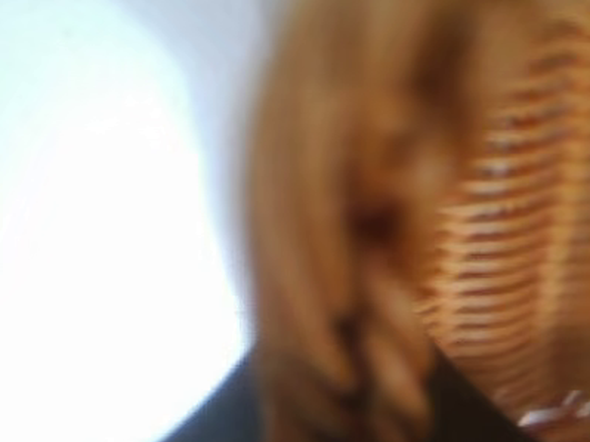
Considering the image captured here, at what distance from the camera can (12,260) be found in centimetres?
12.4

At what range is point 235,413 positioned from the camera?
8.7 centimetres

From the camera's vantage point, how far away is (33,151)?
0.114m

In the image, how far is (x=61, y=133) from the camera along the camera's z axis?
114 mm

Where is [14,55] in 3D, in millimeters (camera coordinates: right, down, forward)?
(-38, -22, 106)

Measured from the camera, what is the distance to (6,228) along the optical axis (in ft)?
0.395

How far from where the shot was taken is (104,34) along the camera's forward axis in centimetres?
10.8

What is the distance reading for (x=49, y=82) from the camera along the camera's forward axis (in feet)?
0.358

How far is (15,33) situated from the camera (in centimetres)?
10.5

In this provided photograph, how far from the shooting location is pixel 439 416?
84 millimetres
